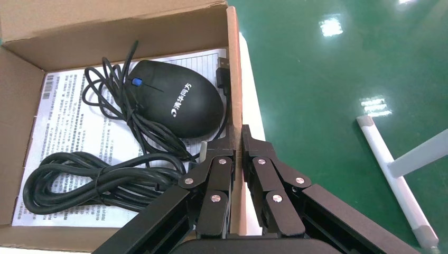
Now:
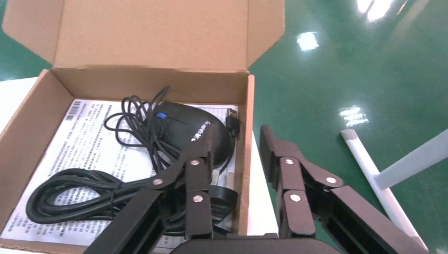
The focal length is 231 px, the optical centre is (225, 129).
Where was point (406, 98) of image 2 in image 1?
[431, 86]
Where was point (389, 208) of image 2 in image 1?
[401, 196]
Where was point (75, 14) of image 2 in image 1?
out of view
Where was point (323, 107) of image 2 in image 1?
[340, 92]
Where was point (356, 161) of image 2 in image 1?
[371, 148]
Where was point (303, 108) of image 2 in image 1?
[319, 93]
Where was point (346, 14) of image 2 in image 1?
out of view
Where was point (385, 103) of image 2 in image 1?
[407, 90]
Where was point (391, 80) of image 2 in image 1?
[417, 66]
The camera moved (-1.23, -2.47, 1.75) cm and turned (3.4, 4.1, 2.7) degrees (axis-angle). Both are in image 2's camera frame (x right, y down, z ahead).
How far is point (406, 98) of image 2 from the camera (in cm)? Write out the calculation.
Same point in image 1: (431, 86)
Lens distortion: small
Without the rotation = (431, 86) rotated by (-3.4, -4.1, -2.7) degrees = (400, 93)
Parallax in x = 400 - 406 = -6 px, too small to triangulate
Depth by eye: about 102.7 cm
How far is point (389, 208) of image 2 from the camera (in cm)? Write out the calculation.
Same point in image 1: (401, 196)
Lens distortion: small
Without the rotation = (401, 196) rotated by (-3.4, -4.1, -2.7) degrees = (382, 200)
Parallax in y = 200 - 208 = -8 px, too small to triangulate
Depth by eye: about 75.2 cm
